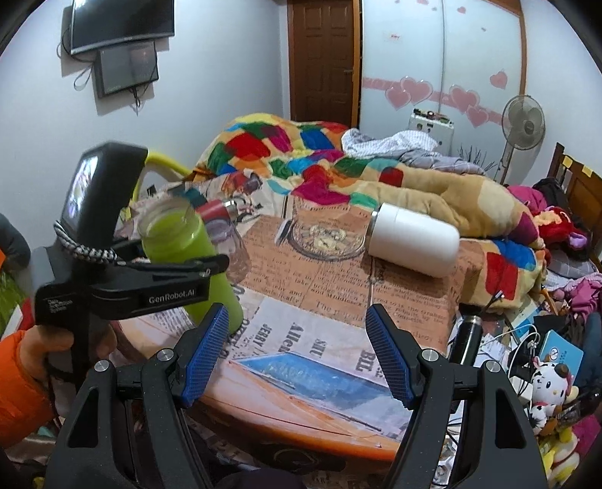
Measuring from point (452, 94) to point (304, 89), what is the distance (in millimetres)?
1715

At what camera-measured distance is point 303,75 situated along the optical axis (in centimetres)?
228.8

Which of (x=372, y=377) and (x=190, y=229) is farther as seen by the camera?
(x=372, y=377)

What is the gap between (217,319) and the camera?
0.327 feet

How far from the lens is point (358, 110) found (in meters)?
1.821

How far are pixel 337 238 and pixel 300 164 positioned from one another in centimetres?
55.0

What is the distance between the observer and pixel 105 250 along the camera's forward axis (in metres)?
0.098

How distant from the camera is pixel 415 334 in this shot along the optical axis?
264 millimetres

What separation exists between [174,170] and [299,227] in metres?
1.357

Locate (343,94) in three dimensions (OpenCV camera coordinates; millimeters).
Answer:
(490, -1710, 2267)

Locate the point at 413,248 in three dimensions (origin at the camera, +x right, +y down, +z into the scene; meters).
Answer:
(0.156, 0.006, 0.302)

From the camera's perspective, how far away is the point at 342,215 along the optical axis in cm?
57.1

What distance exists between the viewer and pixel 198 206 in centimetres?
42.4

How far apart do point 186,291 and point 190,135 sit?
1.741 m

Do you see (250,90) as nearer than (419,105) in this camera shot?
No

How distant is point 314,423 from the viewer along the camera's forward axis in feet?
0.646

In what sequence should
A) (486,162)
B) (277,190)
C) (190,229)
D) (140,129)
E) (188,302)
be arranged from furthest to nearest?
(486,162), (140,129), (277,190), (190,229), (188,302)

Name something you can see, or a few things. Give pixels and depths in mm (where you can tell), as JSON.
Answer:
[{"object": "quilt", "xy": [302, 156], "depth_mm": 927}, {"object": "white tumbler", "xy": [413, 244], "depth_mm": 301}, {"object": "cup", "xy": [187, 248], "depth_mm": 179}, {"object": "clear glass", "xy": [229, 248]}]
